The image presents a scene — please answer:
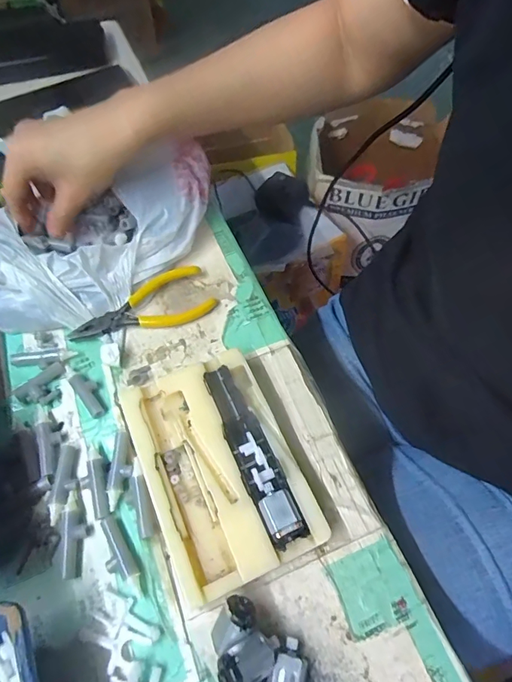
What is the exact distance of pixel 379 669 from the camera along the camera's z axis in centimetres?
23.5

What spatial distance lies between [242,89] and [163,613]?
370mm

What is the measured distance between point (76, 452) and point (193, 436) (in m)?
0.083

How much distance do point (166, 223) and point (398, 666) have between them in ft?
1.107

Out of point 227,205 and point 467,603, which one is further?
point 227,205

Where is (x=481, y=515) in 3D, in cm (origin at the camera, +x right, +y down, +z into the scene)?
(16.2, 12.5, 31.2)

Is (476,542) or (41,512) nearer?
(41,512)

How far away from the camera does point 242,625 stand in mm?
226

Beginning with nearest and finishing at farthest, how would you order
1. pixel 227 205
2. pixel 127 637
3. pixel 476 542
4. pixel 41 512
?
pixel 127 637 < pixel 41 512 < pixel 476 542 < pixel 227 205

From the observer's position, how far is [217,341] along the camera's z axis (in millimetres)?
341

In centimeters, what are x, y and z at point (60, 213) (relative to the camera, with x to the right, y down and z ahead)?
(-15.8, -10.3, 35.0)

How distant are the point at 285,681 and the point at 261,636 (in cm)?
2.3

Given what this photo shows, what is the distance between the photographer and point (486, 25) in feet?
0.605

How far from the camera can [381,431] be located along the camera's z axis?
418mm

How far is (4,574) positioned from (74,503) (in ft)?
0.177

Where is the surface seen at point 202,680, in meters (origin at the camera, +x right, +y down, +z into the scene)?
(-0.029, 0.184, 0.236)

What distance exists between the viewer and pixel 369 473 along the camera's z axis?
1.225 feet

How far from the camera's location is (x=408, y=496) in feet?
1.070

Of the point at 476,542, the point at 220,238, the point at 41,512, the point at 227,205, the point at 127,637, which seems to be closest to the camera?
the point at 127,637

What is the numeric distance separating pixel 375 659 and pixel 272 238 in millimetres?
637

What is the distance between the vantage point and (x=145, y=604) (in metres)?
0.252

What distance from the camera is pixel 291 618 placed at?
249mm

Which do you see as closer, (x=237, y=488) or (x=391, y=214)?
(x=237, y=488)
